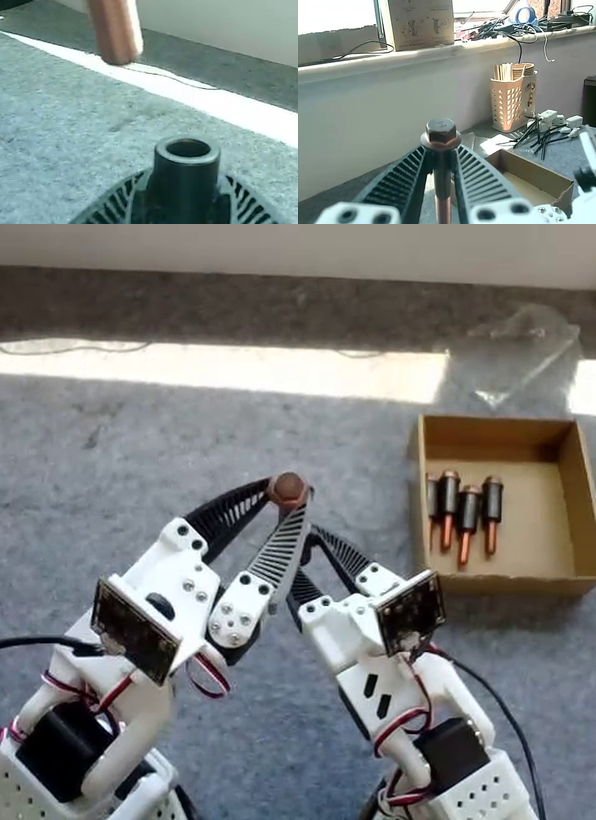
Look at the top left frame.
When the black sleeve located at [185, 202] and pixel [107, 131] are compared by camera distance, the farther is pixel [107, 131].
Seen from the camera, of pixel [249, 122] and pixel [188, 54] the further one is pixel [188, 54].
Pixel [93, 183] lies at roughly 33.2 cm from the camera.
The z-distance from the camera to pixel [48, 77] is 50.0 cm.
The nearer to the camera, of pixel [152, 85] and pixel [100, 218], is pixel [100, 218].
